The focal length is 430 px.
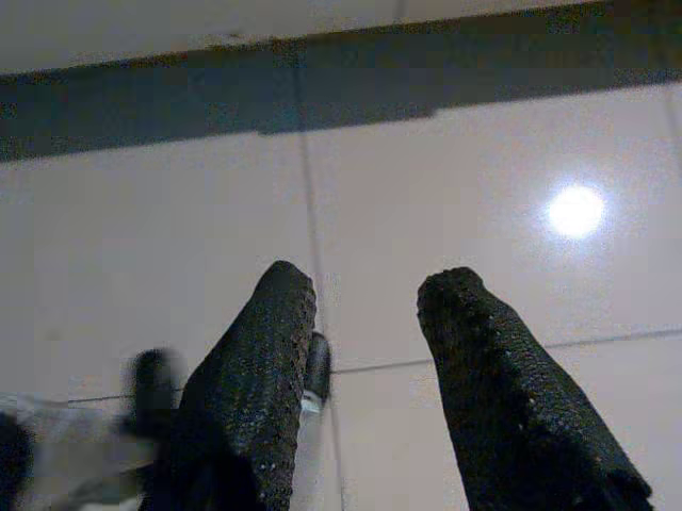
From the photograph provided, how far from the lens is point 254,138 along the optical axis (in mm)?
679

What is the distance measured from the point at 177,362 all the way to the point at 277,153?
349 mm

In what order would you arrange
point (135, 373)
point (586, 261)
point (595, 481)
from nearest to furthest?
point (595, 481) < point (135, 373) < point (586, 261)

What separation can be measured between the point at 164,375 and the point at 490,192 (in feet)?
1.748

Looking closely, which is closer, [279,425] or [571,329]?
[279,425]

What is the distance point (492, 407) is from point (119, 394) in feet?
2.244

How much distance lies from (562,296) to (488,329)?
638 mm

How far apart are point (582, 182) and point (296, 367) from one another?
0.714m

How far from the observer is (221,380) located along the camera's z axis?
63 mm

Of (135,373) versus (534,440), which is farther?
(135,373)

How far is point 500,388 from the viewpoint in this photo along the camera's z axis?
66 millimetres

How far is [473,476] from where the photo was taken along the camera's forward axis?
0.075m

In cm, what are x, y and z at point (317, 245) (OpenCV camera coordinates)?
(-3.6, -0.6, 64.9)

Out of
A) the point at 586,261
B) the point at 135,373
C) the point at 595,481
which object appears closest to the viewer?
the point at 595,481

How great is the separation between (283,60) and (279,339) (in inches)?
27.28

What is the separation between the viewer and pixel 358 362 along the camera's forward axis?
616 mm

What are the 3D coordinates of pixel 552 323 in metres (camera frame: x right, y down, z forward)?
(0.310, 0.108, 0.625)

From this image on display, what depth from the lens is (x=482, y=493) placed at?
0.072 meters

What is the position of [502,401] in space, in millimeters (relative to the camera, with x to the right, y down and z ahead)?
(25, 23, 65)

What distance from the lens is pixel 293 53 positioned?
2.239 feet

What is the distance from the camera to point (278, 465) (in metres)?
0.063

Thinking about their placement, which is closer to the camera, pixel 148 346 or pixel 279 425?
pixel 279 425

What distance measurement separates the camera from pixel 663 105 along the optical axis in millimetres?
688
